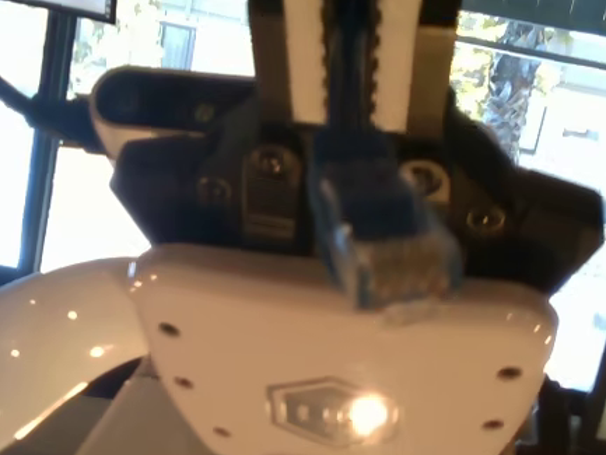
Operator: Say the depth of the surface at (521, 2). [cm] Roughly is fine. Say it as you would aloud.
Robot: two hundred fifty-six centimetres
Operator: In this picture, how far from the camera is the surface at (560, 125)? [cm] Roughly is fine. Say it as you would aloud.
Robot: two hundred forty-nine centimetres
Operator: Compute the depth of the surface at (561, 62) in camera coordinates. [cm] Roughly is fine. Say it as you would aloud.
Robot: two hundred forty-eight centimetres
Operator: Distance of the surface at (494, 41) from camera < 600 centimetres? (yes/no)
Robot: yes
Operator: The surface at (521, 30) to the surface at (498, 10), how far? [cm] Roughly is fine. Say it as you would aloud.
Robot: ten centimetres
